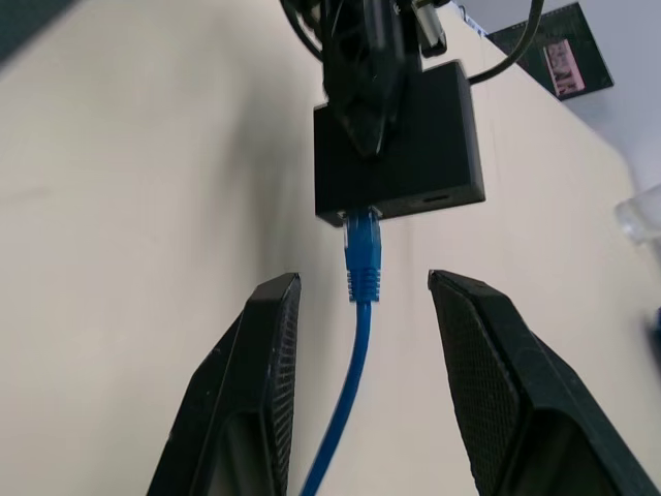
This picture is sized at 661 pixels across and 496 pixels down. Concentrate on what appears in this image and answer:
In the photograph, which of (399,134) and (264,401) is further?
(399,134)

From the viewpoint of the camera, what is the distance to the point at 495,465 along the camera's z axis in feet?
0.215

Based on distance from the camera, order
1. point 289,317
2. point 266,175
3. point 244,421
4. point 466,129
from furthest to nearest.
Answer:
point 266,175
point 466,129
point 289,317
point 244,421

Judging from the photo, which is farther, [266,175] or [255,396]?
[266,175]

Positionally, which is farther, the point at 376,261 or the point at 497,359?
the point at 376,261

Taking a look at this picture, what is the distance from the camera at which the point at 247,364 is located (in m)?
0.065

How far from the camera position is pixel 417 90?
0.152 metres

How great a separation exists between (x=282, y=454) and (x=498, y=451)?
0.035 meters

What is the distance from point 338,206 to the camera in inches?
6.25

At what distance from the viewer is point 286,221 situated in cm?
23.6

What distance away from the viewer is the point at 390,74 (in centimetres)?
14.4

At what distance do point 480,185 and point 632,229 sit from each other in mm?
623

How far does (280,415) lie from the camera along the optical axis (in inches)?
2.70

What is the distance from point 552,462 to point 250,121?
0.231m

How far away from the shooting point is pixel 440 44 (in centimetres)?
18.6

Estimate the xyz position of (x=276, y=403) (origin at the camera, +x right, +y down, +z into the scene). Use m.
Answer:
(-0.008, 0.025, 0.064)

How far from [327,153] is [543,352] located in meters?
0.119

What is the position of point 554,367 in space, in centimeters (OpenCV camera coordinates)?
(3.6, 1.9, 6.3)

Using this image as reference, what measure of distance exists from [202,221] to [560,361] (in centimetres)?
17.4

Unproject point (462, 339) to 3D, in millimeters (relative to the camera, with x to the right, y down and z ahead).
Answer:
(26, 18, 79)

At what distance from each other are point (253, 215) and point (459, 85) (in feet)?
0.406

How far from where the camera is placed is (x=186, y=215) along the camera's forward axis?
0.658 feet

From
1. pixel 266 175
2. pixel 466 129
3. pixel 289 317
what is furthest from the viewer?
pixel 266 175
